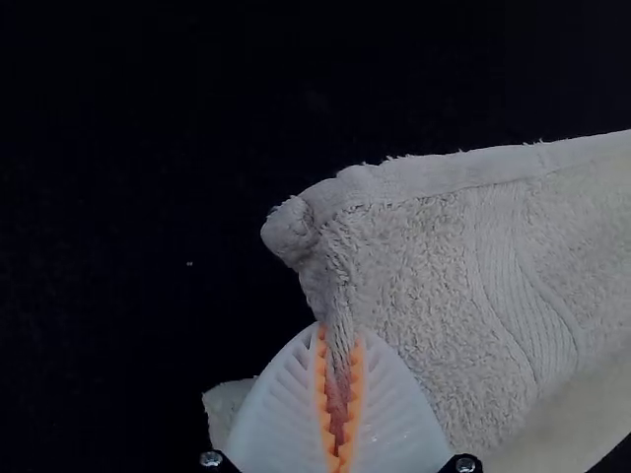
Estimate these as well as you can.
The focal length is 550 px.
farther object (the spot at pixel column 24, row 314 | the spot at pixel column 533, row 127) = the spot at pixel column 533, row 127
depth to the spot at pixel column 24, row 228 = 19 cm
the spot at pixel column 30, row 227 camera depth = 19 cm
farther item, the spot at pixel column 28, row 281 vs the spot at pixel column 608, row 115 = the spot at pixel column 608, row 115
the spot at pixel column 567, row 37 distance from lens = 35 cm
